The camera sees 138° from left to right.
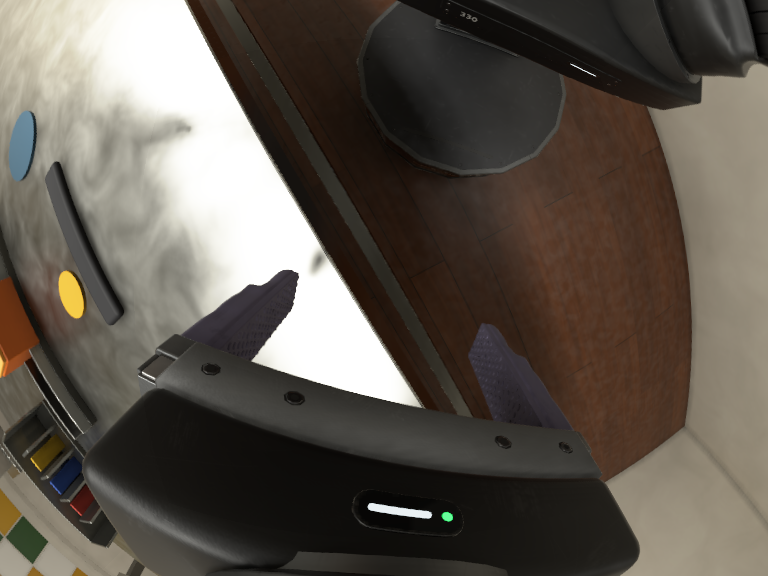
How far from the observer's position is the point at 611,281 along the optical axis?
43.17 inches

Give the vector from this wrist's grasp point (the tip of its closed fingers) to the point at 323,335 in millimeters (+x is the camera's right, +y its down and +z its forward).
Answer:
(-45, 17, 37)

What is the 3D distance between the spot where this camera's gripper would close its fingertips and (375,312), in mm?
61

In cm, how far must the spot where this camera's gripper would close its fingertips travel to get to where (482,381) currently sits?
6.6

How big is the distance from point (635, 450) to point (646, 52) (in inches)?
88.42

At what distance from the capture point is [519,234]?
105.9 centimetres

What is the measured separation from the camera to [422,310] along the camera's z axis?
115.5 cm

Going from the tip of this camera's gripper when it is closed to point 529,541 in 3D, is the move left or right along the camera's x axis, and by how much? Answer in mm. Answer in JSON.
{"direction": "right", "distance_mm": 24}

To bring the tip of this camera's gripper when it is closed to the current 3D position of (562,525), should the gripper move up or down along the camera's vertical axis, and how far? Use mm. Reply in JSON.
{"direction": "down", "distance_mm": 30}

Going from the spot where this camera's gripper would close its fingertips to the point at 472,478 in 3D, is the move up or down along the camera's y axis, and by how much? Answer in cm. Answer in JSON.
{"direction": "down", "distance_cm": 2.1}

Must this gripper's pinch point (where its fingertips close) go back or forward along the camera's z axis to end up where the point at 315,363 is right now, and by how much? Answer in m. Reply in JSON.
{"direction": "forward", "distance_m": 0.045}

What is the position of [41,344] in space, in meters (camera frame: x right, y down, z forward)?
(-0.445, 0.073, 0.234)

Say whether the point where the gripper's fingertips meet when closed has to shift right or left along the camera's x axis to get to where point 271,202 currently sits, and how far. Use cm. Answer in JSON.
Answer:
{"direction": "left", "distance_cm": 7.6}

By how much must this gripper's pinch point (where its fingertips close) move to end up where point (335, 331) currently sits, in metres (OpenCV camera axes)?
(-0.036, 0.014, 0.036)

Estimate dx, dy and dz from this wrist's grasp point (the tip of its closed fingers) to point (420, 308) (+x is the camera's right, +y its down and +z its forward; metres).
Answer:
(0.131, 0.058, 0.968)

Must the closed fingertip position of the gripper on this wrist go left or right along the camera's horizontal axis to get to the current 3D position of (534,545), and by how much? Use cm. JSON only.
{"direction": "right", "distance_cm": 2.4}

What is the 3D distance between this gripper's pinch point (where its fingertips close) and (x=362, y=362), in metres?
0.060

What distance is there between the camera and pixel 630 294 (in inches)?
43.71

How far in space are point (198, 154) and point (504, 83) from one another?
2.679ft

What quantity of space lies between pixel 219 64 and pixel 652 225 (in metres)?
1.539
